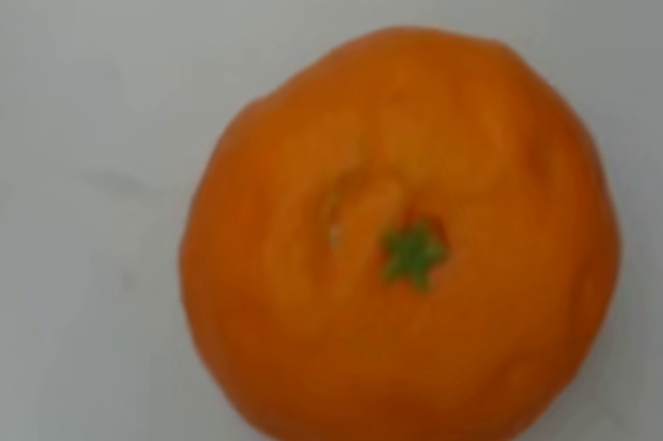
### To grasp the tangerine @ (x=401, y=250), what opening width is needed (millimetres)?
72

